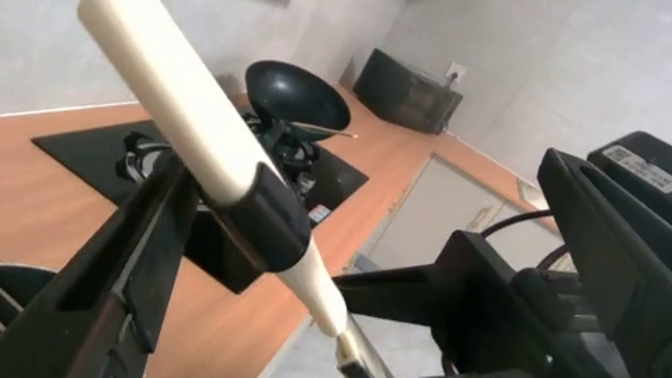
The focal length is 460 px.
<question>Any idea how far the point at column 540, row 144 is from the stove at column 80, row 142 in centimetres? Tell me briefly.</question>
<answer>Around 160.8 centimeters.</answer>
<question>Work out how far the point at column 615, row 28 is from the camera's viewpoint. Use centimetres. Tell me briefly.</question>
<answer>Estimated at 159.8 centimeters.</answer>
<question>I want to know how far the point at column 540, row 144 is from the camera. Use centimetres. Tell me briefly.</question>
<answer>The point at column 540, row 144 sits about 179.5 centimeters away.</answer>
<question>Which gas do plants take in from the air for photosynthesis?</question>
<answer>Carbon dioxide</answer>
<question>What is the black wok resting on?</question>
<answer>The wok is sitting on the black stove.</answer>
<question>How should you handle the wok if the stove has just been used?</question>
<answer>Treat it as hot, and lift it steadily and level so that nothing spills.</answer>
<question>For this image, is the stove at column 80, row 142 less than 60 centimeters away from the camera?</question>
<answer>no</answer>
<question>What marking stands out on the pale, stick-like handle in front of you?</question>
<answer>It has a wide black band wrapped around it.</answer>
